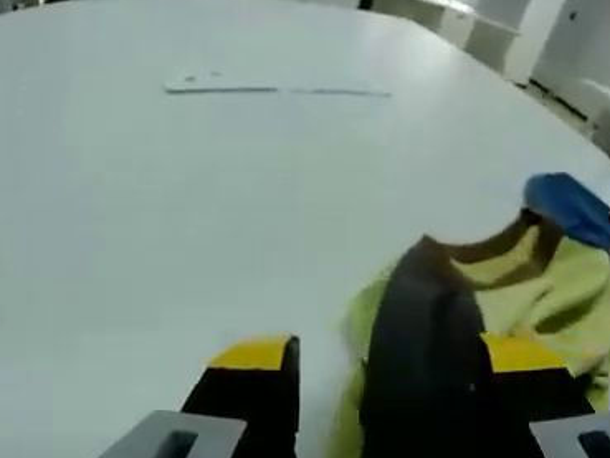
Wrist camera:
Prompt: For this image, is the tabletop at <90, 215> less than 40 centimetres away from the camera?
Response: yes

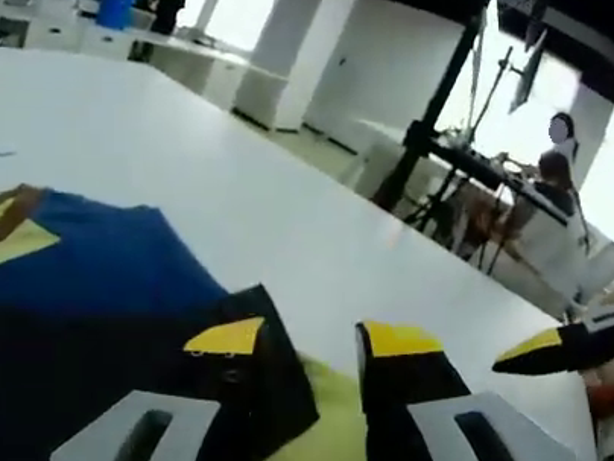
Prompt: For this image, is the black stand at <433, 117> less than 100 centimetres away from the camera?
Response: yes

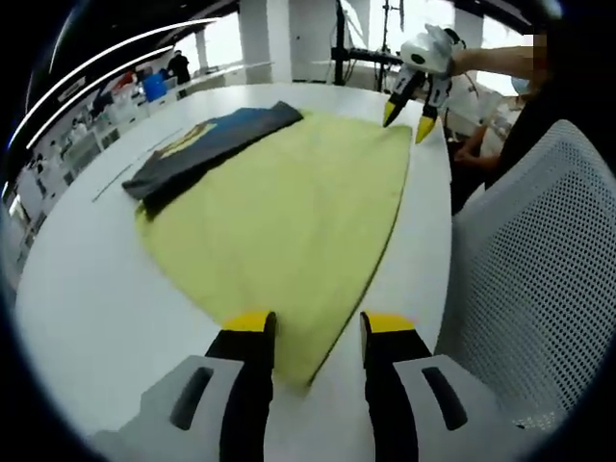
Prompt: For this image, is the pale yellow soft cloth garment at <289, 208> less than 40 centimetres away from the camera?
Response: yes

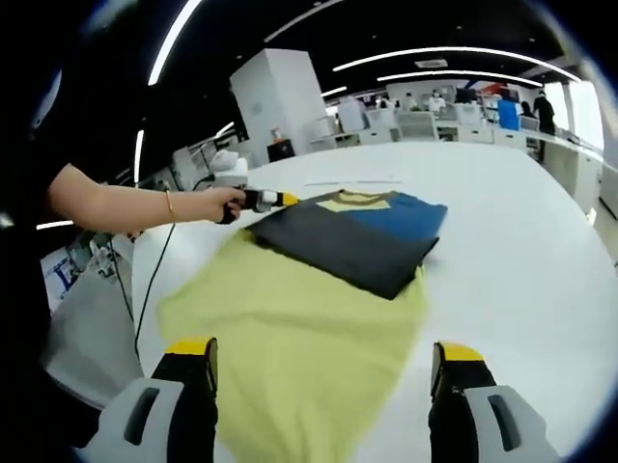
Prompt: For this image, is the garment at <319, 289> less than 30 centimetres away from the camera?
Response: yes

